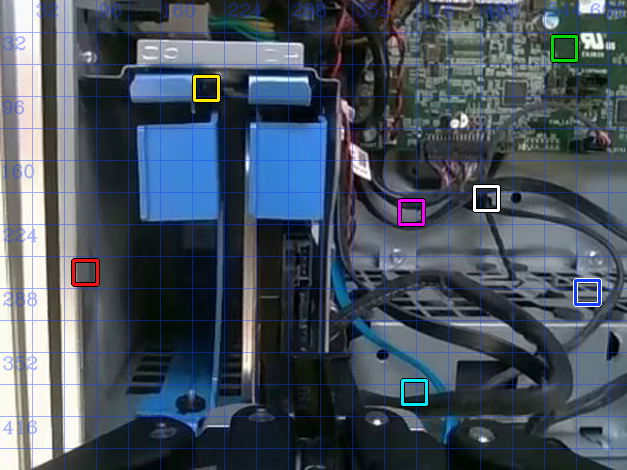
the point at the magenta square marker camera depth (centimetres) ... 32
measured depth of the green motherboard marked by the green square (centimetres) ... 31
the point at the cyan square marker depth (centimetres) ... 24
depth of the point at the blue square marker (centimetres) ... 29
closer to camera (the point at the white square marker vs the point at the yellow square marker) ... point at the yellow square marker
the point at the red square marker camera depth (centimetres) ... 16
